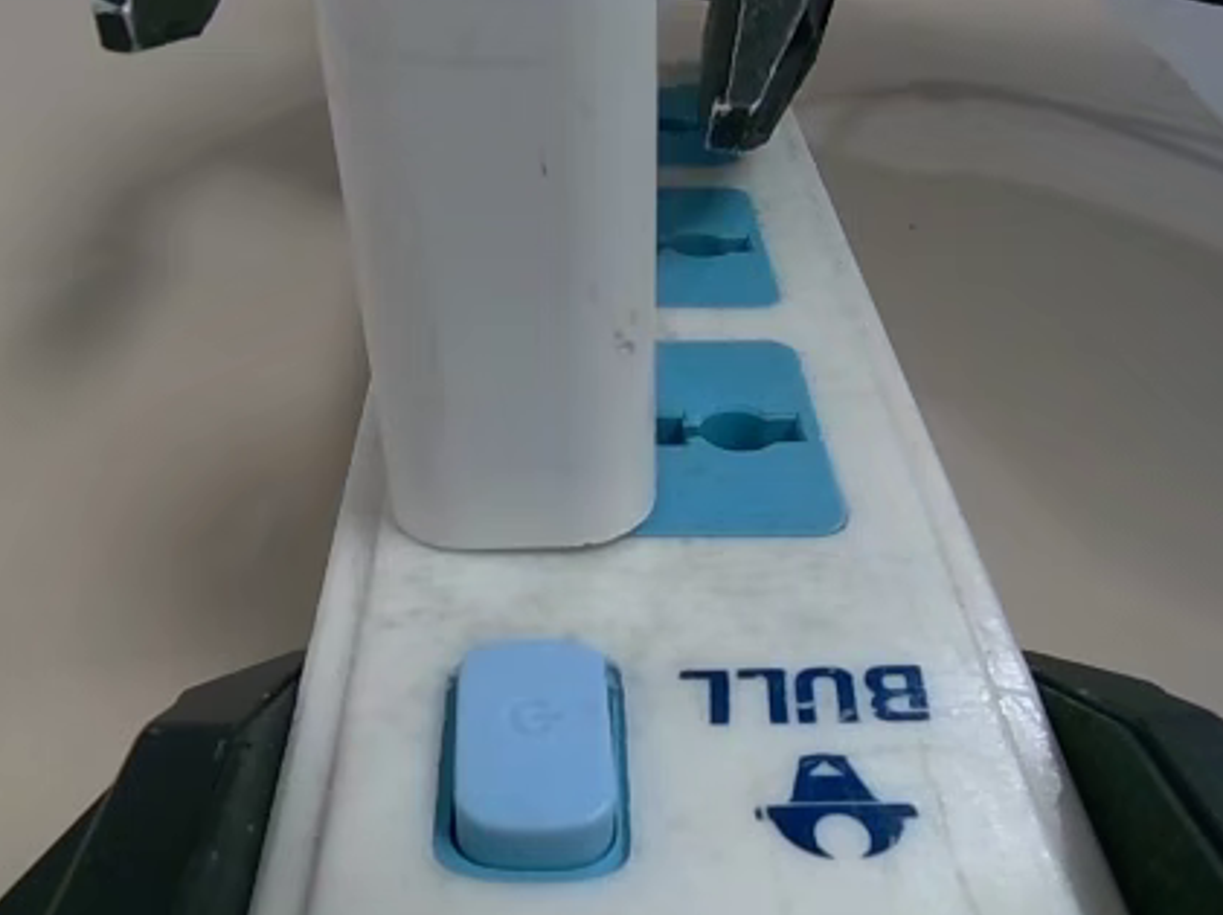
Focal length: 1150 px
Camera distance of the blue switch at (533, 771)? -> That's 3 inches.
